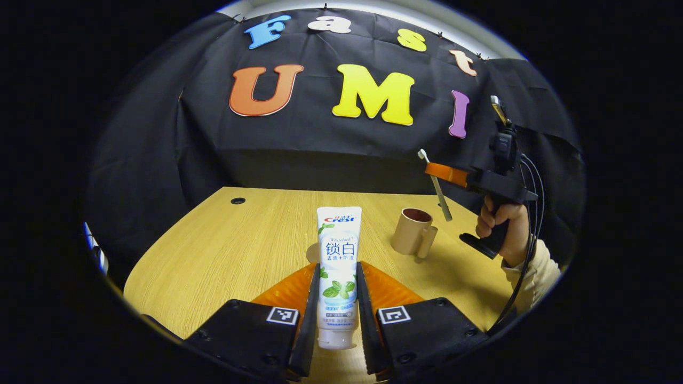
Pixel <294, 186> sits 653 mm from the camera.
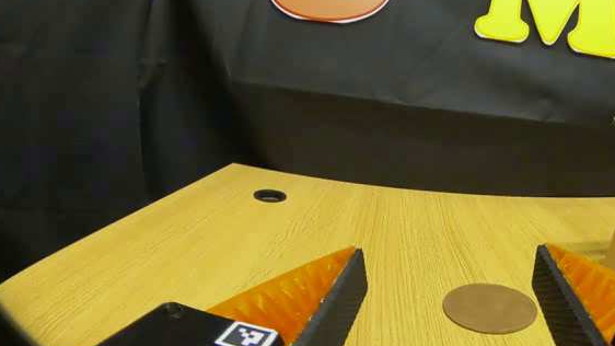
Pixel <577, 81> sits 502 mm from the camera.
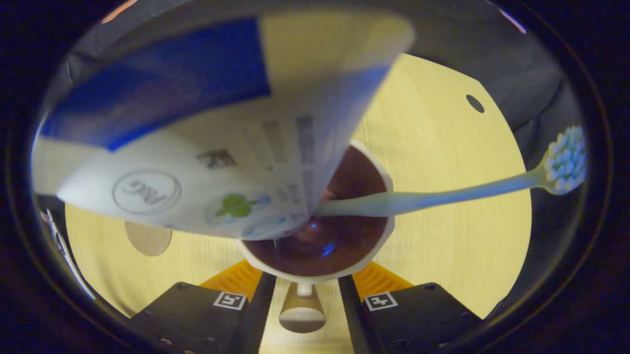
Pixel <413, 274> sits 147 mm from the camera.
